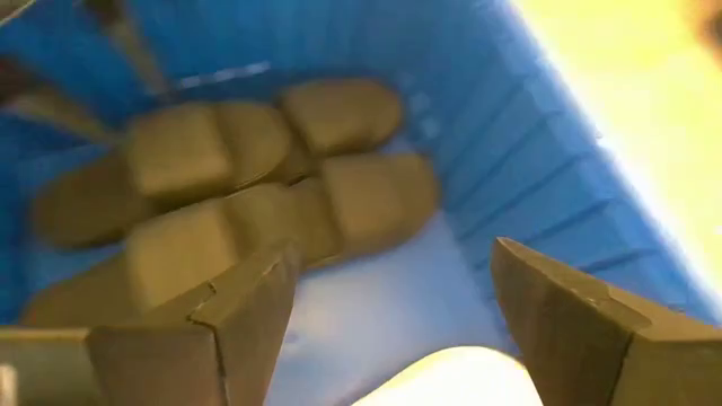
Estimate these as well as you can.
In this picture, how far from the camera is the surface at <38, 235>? 320 millimeters.
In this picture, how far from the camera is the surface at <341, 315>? 348 millimeters.
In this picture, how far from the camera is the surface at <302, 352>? 330 millimeters.
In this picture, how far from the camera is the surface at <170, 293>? 256 millimeters.
